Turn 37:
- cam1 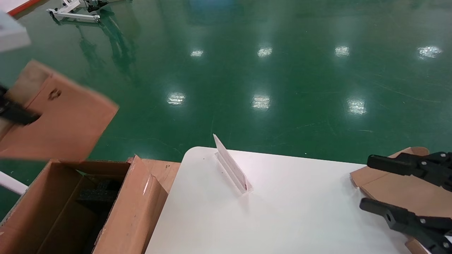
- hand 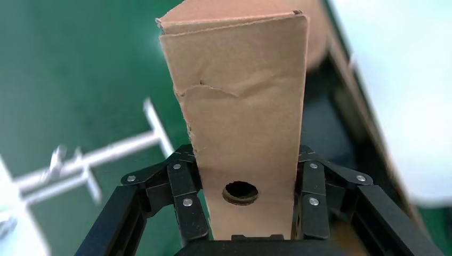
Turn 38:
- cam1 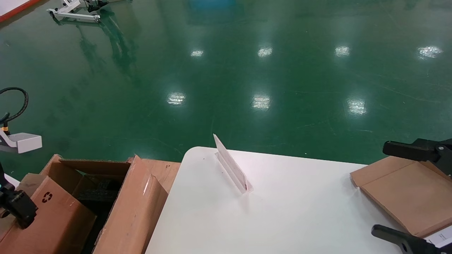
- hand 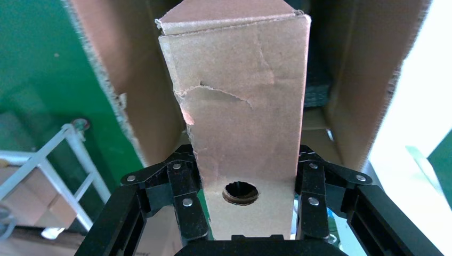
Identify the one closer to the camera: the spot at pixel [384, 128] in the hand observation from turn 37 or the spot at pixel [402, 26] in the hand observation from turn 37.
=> spot at pixel [402, 26] in the hand observation from turn 37
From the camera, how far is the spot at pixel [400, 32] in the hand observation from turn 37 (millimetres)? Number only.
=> 461
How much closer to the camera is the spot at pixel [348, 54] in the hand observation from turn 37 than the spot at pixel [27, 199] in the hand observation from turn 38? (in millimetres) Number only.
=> 526
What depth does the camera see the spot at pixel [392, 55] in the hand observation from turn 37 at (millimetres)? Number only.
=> 479
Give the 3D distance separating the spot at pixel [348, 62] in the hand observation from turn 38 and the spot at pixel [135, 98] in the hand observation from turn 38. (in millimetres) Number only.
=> 289
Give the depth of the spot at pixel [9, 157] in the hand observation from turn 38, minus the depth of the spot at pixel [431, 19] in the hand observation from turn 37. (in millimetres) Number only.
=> 666
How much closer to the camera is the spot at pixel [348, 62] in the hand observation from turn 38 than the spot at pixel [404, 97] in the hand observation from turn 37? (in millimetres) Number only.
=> 174
